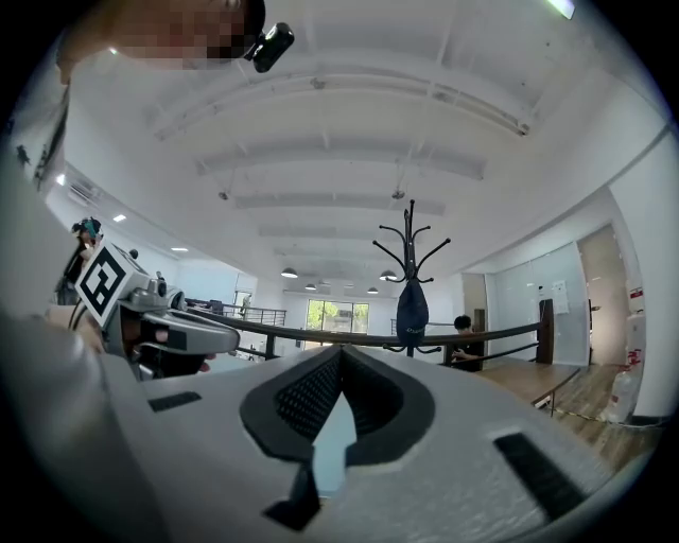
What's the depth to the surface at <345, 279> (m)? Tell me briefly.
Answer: Along the camera's viewing axis, the surface at <345, 279> is 7.056 meters out.
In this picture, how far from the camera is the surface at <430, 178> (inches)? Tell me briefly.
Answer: From where the picture was taken, the surface at <430, 178> is about 102.1 inches away.
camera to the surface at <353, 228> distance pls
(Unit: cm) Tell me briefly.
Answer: Seen from the camera, the surface at <353, 228> lies at a depth of 450.4 centimeters.
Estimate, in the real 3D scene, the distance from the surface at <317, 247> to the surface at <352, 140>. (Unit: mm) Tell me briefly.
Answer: From the surface at <317, 247> to the surface at <352, 140> it is 3779 millimeters.
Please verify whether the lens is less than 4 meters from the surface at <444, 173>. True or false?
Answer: true
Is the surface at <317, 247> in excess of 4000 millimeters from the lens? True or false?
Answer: true
